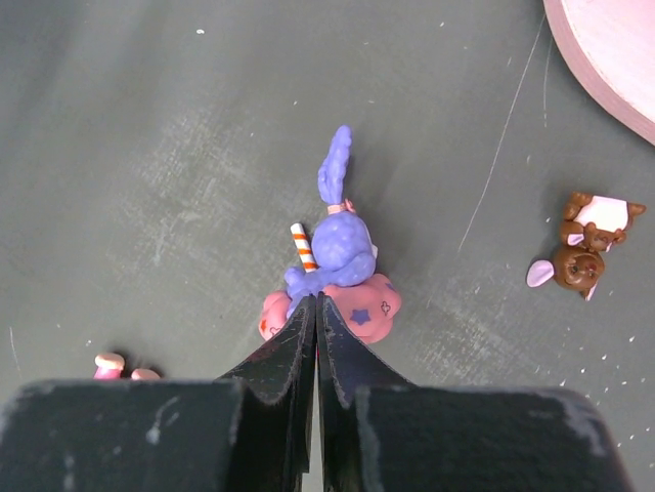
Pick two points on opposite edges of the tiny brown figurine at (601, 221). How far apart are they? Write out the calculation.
True size ≈ 2.3 cm
Opposite edges: (595, 251), (607, 197)
Size in pixels = √((607 - 595)² + (251 - 197)²) = 55 px
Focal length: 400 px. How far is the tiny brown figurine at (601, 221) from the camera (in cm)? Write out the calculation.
Distance = focal length · true size / size in pixels = 400 · 2.3 / 55 = 16.7 cm
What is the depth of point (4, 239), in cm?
23.4
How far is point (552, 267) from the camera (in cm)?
18.8
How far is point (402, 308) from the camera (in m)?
0.208
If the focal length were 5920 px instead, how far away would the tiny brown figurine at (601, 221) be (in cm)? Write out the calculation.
Distance = focal length · true size / size in pixels = 5920 · 2.3 / 55 = 247.6 cm
